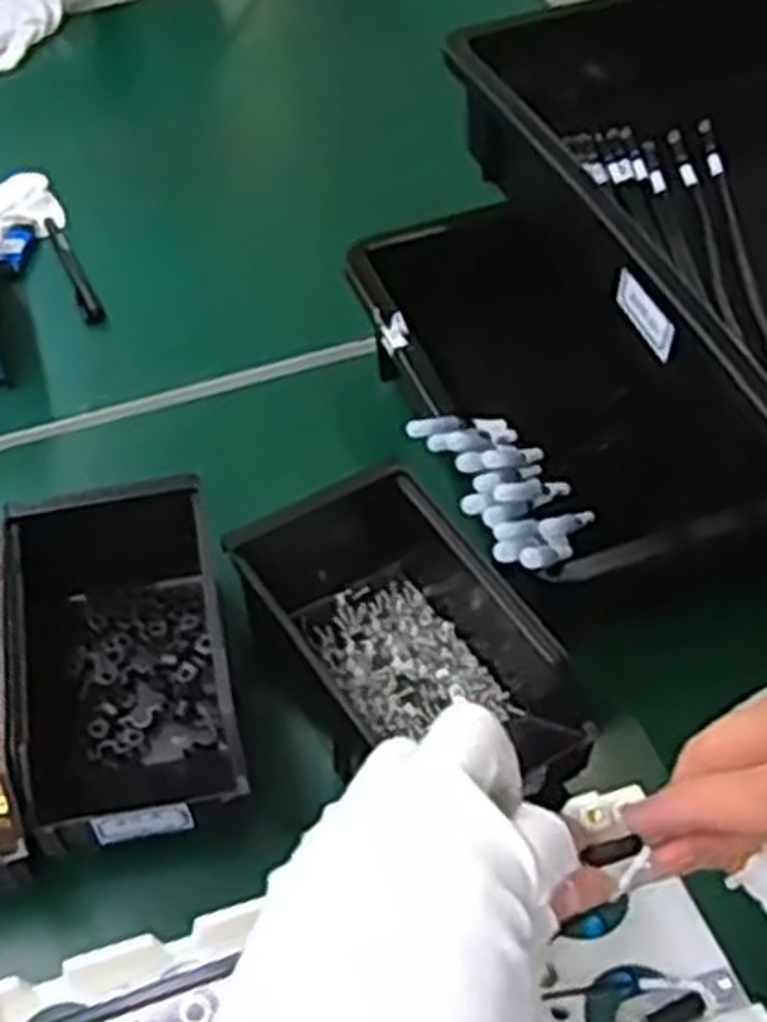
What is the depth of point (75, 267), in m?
0.836
